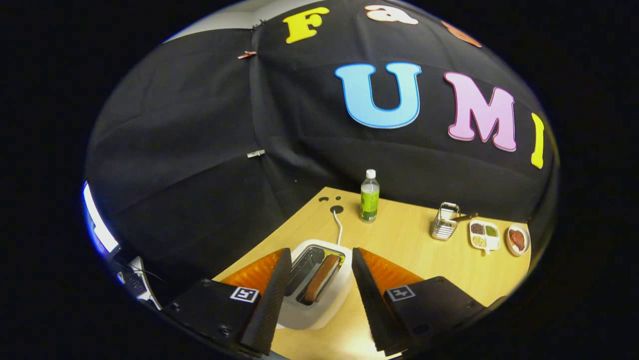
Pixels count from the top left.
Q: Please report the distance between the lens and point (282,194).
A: Point (282,194) sits about 101.1 cm away.
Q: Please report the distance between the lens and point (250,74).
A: Point (250,74) sits about 65.7 cm away.
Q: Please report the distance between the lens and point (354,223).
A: Point (354,223) sits about 57.8 cm away.
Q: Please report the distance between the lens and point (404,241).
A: Point (404,241) sits about 45.9 cm away.
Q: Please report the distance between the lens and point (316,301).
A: Point (316,301) sits about 19.0 cm away.
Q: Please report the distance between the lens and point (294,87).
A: Point (294,87) sits about 64.1 cm away.
